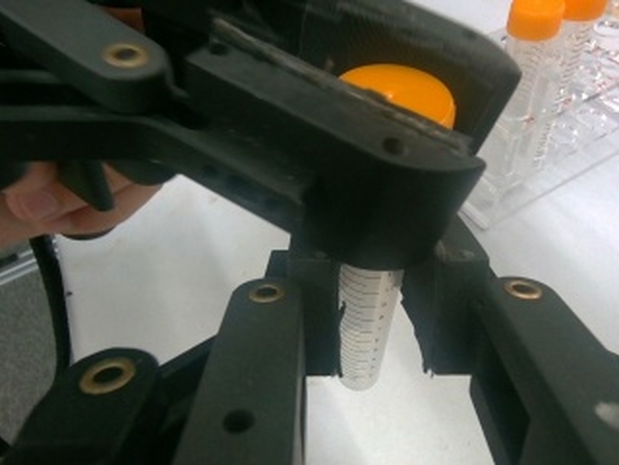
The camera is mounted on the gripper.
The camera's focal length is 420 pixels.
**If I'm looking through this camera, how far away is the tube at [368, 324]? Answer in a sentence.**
The camera is 10.3 cm from the tube at [368, 324].

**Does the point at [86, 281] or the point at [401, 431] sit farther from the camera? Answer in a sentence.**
The point at [86, 281] is more distant.

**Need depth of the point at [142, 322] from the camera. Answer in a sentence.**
I'd say 24.4 cm.

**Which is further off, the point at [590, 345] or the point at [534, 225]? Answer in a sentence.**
The point at [534, 225] is more distant.

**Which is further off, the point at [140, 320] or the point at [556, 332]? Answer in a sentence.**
The farther one is the point at [140, 320].

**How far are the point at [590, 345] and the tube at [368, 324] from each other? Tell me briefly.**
Roughly 5.2 cm.

